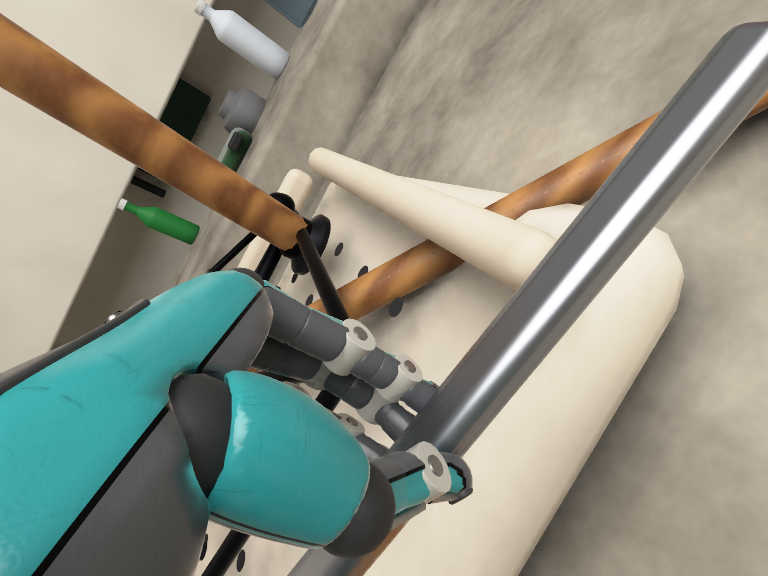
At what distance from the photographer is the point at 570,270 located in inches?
3.74

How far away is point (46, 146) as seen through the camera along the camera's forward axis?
116.4cm

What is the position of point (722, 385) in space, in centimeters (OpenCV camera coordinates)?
(24.3, 7.0, 29.6)

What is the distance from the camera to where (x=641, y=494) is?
1.014 ft

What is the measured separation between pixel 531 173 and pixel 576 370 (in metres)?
0.31

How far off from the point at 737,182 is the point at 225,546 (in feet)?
1.76

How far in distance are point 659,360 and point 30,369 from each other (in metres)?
0.39

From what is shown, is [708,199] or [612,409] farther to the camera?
[708,199]

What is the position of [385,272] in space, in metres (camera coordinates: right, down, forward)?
(0.001, -0.015, 0.407)

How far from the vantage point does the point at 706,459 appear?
28.7cm

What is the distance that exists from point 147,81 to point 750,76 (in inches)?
57.47

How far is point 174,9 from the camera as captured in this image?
3.804 ft

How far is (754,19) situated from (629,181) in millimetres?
455

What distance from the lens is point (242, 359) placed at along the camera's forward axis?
2.64 inches

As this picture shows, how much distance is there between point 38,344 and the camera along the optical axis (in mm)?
1351

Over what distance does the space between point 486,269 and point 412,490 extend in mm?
208

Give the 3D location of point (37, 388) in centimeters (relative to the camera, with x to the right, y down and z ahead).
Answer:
(-3.7, 1.1, 4.4)

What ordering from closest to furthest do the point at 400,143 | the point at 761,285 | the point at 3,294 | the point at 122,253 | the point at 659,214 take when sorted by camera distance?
the point at 659,214
the point at 761,285
the point at 400,143
the point at 3,294
the point at 122,253

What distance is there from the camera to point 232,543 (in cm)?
36.4

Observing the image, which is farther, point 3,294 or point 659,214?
point 3,294

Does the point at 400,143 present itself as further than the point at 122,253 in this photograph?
No

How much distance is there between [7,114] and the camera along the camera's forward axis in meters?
1.11

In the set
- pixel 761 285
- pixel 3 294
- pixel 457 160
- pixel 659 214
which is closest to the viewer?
pixel 659 214
